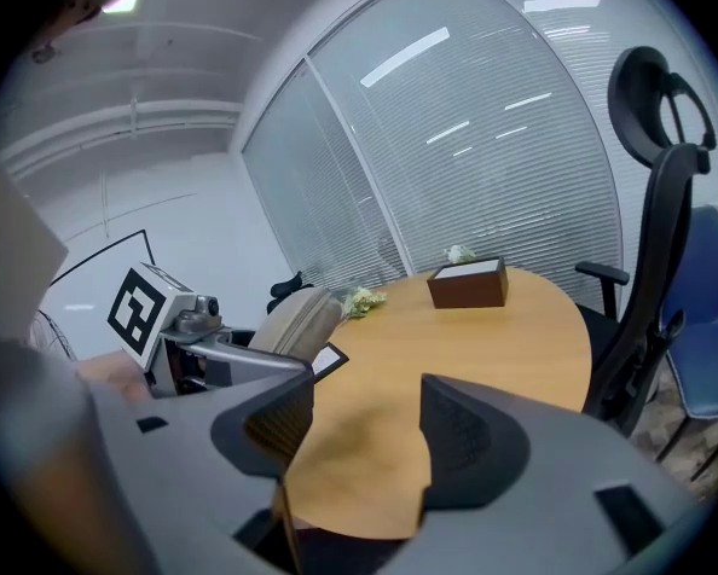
Operator: What is the distance between the case near (294,320) and point (382,256), measured point to point? (in cm)
Robot: 97.0
Operator: which of point (238,144) and the case near (294,320) does the camera see from farther away
Robot: point (238,144)
Operator: camera to point (293,418) longer than camera to point (382,256)?
Robot: No.
